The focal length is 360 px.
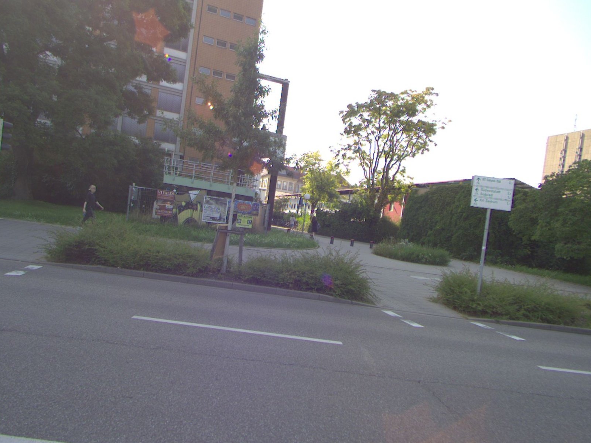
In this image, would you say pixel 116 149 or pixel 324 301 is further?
pixel 116 149

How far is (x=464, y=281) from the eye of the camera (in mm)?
9643

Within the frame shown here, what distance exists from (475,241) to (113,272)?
86.7 ft

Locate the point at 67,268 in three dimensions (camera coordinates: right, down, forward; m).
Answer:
(-5.09, 1.00, 7.84)

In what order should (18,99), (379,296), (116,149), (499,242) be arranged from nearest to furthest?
1. (379,296)
2. (18,99)
3. (116,149)
4. (499,242)

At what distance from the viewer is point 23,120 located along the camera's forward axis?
15701mm

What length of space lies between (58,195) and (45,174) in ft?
8.63

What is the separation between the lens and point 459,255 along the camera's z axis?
2863cm

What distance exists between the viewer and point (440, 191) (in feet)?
106

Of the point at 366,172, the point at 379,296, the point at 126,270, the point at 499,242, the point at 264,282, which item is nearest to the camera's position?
the point at 126,270

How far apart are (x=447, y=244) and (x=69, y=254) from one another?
92.6 feet

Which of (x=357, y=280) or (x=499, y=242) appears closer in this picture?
(x=357, y=280)

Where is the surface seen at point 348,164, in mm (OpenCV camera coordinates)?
(6167, -6512, 43586)

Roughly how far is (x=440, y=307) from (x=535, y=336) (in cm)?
213

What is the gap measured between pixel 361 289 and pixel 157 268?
16.2 feet

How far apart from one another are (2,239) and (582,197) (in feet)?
76.7

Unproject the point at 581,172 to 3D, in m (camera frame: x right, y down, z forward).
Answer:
(14.65, -2.39, 19.57)

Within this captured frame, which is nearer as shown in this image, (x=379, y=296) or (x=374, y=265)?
(x=379, y=296)

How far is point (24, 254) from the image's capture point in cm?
852

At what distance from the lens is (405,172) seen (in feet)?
142

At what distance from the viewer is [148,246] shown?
8.68m

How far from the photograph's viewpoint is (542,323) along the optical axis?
9.14 m

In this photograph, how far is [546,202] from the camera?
22.0m
